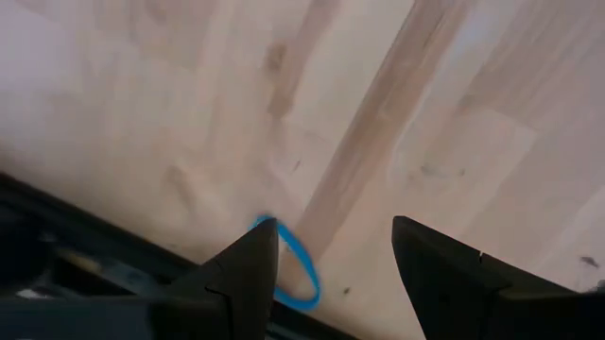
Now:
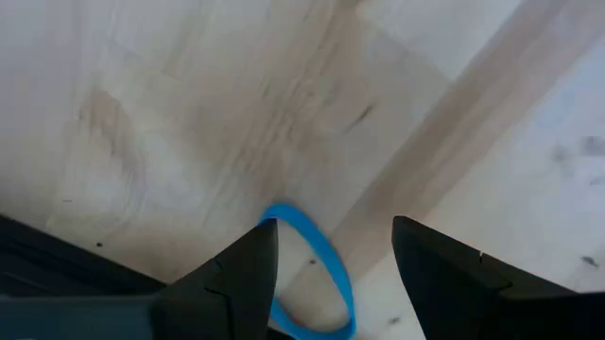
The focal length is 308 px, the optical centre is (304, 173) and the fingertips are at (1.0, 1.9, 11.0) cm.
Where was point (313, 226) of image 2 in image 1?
[283, 226]
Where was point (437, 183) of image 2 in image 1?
[346, 197]
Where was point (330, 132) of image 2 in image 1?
[282, 176]
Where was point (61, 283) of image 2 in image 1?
[157, 265]
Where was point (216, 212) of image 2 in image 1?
[232, 223]
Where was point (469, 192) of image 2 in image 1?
[367, 201]
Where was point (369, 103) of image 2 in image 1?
[298, 159]
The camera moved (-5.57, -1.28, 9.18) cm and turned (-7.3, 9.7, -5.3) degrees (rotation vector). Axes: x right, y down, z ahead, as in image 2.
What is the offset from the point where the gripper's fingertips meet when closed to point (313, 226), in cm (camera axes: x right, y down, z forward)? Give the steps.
In image 1: (283, 226)
Lens distortion: small
Without the rotation = (283, 226) rotated by (7.3, -9.7, 5.3) degrees = (227, 182)
Disparity in x = 227 - 313 = -86 px
Pixels from centre = 227 - 304 = -77 px
Depth = (focal length * move right - pixels from centre * move ahead) / disparity = (308 * (-5.57) - (-77) * 9.18) / (-86) = (-1715.56 - (-706.86)) / (-86) = -1008.7 / (-86) = 11.7 cm
Right of the camera = (x - centre x) * depth / focal length = (313 - 304) * 11.7 / 308 = 0.3 cm
Down from the camera = (y - centre y) * depth / focal length = (226 - 173) * 11.7 / 308 = 2.0 cm
Offset = (right, down, depth) - fingertips = (0.3, 2.0, 11.7) - (1.0, 1.9, 11.0) = (-0.7, 0.1, 0.7) cm
Is that point where the fingertips would close? maybe
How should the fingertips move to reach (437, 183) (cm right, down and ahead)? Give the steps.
In image 1: (346, 197)
Lens distortion: small
Without the rotation = (346, 197) rotated by (7.3, -9.7, 5.3) degrees = (293, 159)
Disparity in x = 293 - 437 = -144 px
Pixels from centre = 293 - 304 = -11 px
Depth = (focal length * move right - pixels from centre * move ahead) / disparity = (308 * (-5.57) - (-11) * 9.18) / (-144) = (-1715.56 - (-100.98)) / (-144) = -1614.58 / (-144) = 11.2 cm
Right of the camera = (x - centre x) * depth / focal length = (437 - 304) * 11.2 / 308 = 4.8 cm
Down from the camera = (y - centre y) * depth / focal length = (183 - 173) * 11.2 / 308 = 0.4 cm
Offset = (right, down, depth) - fingertips = (4.8, 0.4, 11.2) - (1.0, 1.9, 11.0) = (3.8, -1.5, 0.2) cm
Is that point where the fingertips would close? maybe
